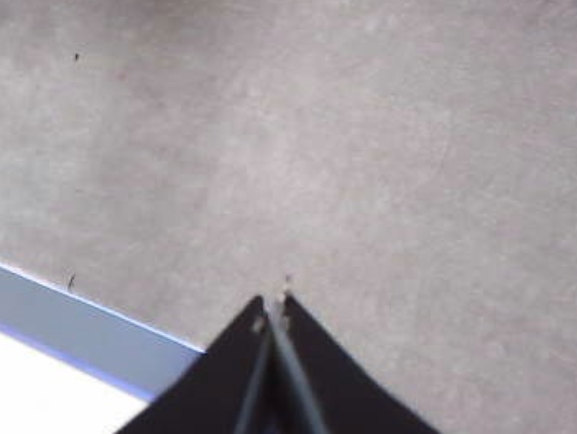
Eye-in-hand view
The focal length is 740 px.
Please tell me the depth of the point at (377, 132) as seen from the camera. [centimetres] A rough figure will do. Approximately 42 cm
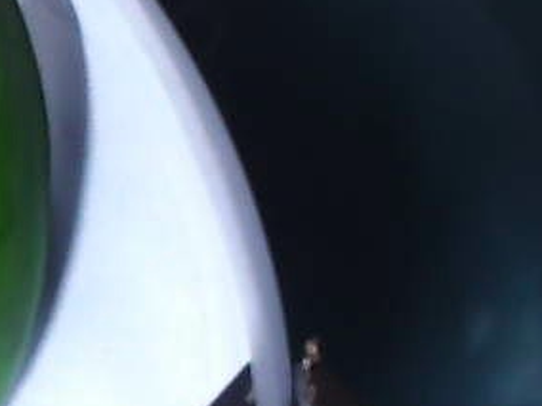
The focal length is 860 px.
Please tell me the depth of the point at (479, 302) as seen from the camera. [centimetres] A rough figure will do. Approximately 17 cm
